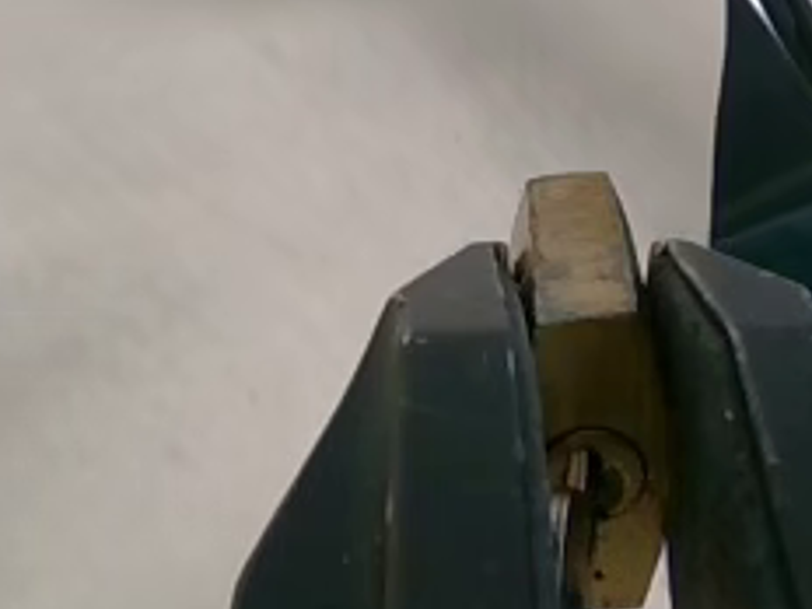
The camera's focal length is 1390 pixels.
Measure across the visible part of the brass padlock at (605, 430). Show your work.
Actual span ≈ 3.4 cm
Edge pixels: (564, 177), (635, 608)
Span in pixels = √((635 - 564)² + (608 - 177)²) = 437 px
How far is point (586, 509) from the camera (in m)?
0.093
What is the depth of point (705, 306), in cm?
8.5
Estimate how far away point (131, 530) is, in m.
0.198
